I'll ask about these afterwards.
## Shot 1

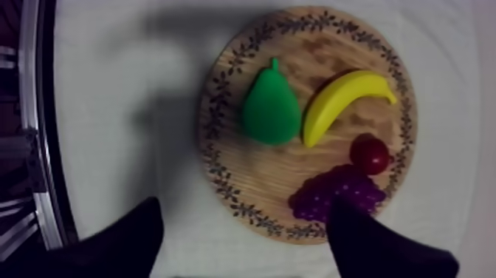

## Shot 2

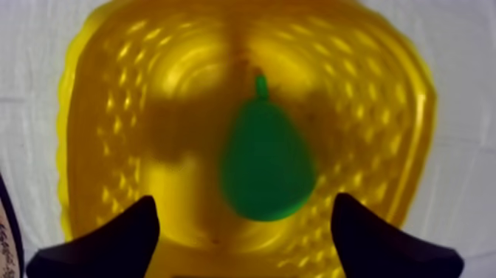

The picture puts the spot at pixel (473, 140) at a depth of 25cm.
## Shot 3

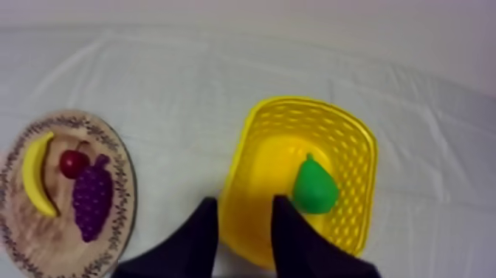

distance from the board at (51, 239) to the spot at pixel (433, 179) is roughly 67cm
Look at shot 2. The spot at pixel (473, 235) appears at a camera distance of 29cm.
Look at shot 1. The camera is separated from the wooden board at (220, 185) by 32cm.
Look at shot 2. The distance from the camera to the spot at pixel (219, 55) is 18cm.
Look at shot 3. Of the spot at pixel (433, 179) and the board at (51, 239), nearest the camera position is the board at (51, 239).
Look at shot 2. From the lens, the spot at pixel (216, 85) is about 19cm away.
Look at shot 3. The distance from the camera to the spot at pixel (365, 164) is 37cm.
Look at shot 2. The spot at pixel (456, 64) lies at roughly 22cm from the camera.
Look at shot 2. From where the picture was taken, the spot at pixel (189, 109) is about 19cm away.
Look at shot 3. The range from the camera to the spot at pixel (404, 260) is 39cm.
